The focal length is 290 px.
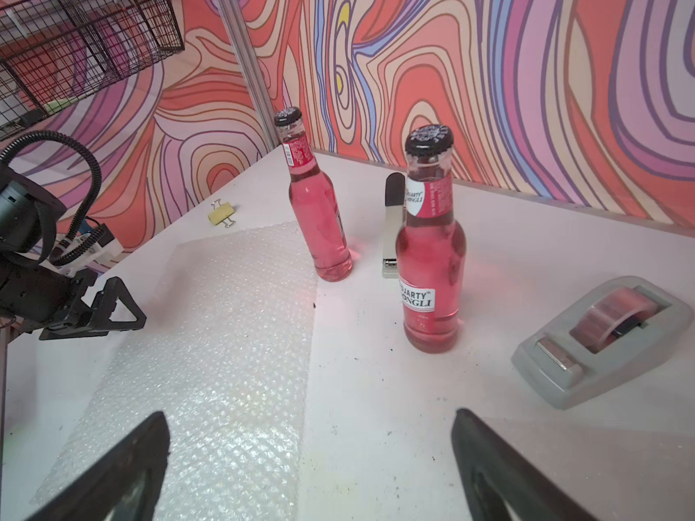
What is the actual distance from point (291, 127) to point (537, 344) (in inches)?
11.63

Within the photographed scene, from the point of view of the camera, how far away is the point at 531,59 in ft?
1.254

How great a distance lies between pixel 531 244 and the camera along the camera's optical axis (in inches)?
15.89

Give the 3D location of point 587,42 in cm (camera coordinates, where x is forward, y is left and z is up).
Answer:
(34.6, -25.4, 21.8)

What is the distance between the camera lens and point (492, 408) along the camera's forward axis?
28.2 centimetres

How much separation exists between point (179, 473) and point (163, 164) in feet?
1.971

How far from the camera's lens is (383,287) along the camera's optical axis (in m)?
0.395

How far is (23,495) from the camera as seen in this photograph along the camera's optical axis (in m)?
0.280

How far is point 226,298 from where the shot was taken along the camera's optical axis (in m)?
0.431

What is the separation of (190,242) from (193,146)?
26.3 cm

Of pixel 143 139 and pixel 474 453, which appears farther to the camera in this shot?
pixel 143 139

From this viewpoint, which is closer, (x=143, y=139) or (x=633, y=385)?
(x=633, y=385)

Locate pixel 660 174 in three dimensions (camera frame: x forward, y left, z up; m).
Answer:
(0.369, -0.344, 0.090)

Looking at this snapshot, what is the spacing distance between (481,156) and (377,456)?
0.423 meters

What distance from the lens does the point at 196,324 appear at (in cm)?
40.6

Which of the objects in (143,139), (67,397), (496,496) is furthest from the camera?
(143,139)

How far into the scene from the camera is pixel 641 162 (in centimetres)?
37.3

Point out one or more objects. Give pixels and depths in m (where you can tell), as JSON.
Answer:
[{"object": "grey-black stapler", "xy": [392, 225]}, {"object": "white-labelled bottle", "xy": [431, 270], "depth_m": 0.239}, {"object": "grey tape dispenser", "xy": [604, 343], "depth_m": 0.268}]
